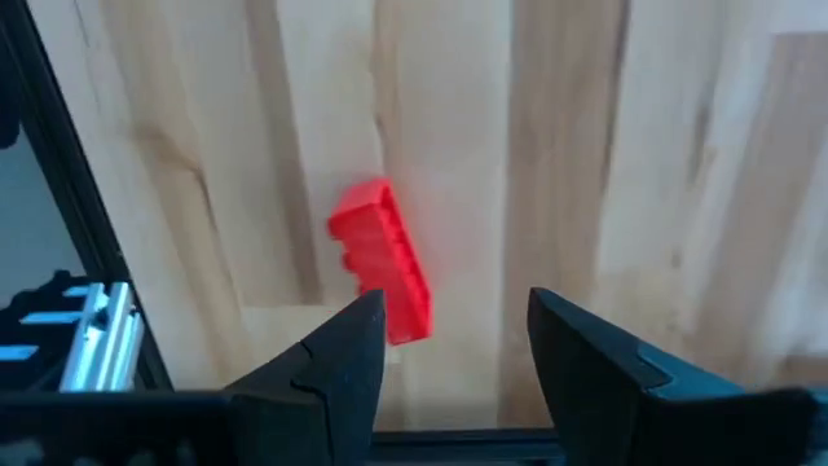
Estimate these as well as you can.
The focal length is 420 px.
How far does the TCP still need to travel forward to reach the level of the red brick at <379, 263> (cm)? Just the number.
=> 5.5
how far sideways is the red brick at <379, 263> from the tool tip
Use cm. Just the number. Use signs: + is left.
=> +2.7
